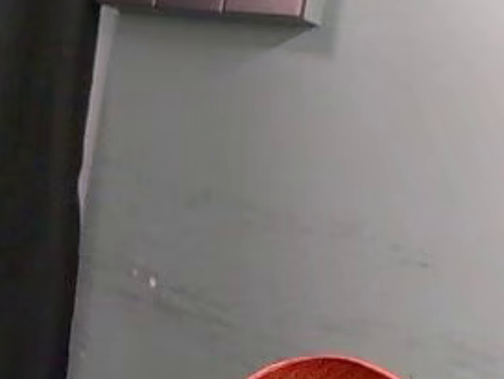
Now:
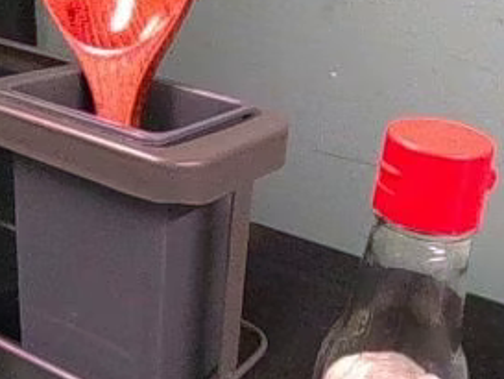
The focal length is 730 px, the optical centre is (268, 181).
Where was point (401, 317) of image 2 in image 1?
out of view
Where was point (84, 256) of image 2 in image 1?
out of view
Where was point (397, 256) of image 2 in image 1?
out of view
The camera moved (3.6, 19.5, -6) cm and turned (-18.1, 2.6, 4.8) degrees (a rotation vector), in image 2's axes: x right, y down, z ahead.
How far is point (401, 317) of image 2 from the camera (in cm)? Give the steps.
Match in image 1: out of view, so can't triangulate
Depth ≈ 20.0 cm
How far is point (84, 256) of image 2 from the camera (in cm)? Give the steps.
Match in image 1: out of view, so can't triangulate
Depth ≈ 22.0 cm
